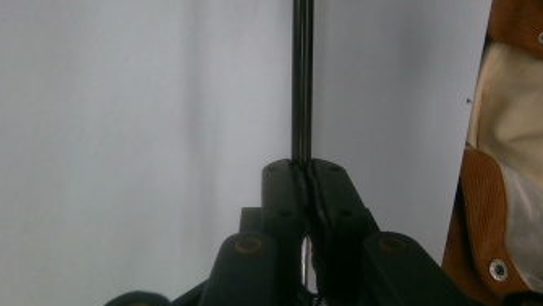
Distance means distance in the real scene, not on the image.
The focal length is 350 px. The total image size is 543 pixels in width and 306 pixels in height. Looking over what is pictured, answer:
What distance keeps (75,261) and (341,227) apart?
130 mm

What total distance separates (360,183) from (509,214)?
109 mm

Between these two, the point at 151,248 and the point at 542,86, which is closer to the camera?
the point at 151,248

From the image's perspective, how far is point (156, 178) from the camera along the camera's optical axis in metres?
0.155

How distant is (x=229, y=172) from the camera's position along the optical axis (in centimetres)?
15.8

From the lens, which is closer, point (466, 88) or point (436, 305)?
point (436, 305)

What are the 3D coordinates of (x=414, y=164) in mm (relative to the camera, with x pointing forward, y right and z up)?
(167, 67, -5)

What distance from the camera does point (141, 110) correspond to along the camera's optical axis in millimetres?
154

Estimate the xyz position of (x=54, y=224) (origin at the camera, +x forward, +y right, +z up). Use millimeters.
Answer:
(150, -95, -31)

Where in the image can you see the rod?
[300,62]

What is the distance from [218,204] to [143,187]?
0.034 m

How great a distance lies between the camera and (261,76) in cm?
15.9

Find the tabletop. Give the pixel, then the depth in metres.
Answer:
(88, 135), 0.151 metres

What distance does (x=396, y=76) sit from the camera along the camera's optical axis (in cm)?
16.5

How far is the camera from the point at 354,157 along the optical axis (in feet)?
0.537

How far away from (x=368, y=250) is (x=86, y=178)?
0.129 m

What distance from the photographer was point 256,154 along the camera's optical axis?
159mm

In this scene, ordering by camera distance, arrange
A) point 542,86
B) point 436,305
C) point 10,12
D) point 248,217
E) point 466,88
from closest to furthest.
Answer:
point 436,305, point 248,217, point 10,12, point 466,88, point 542,86

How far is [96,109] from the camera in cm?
15.2
